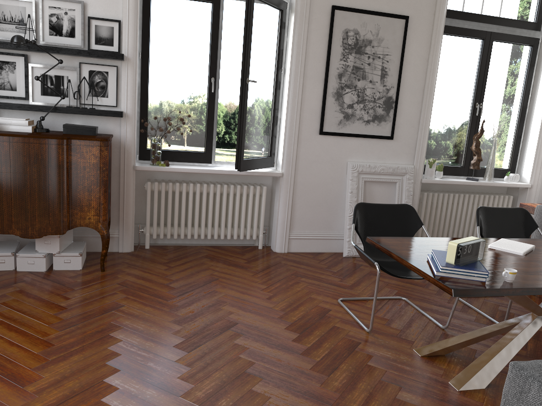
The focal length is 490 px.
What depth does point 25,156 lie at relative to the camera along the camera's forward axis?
4.01m

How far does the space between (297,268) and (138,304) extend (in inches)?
69.9

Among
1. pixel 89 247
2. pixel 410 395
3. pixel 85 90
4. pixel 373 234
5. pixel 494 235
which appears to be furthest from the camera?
pixel 89 247

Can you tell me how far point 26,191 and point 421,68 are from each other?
421 cm

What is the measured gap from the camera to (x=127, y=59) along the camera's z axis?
4.67 meters

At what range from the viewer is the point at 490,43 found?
5.91 meters

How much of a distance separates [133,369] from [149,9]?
3.57m

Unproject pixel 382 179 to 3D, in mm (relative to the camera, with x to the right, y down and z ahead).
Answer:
(1267, -267, 5582)

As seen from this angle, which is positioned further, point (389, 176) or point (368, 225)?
point (389, 176)

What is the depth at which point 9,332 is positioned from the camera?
10.5 feet

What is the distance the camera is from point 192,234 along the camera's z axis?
213 inches

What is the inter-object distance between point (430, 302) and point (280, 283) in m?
1.35

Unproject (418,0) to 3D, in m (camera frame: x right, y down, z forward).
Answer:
(1.59, -2.18, 5.31)

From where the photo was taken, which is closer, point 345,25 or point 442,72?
point 345,25

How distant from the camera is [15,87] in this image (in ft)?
14.7

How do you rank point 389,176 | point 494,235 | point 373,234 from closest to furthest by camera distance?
point 373,234
point 494,235
point 389,176

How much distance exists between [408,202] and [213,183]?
225 cm

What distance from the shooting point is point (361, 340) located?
3.49 m

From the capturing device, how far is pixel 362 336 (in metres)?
3.56

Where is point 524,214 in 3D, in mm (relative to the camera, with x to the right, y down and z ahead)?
(2310, 104, 4459)

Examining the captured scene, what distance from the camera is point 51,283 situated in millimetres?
4061

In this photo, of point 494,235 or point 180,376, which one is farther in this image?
point 494,235

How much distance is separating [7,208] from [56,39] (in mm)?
1610
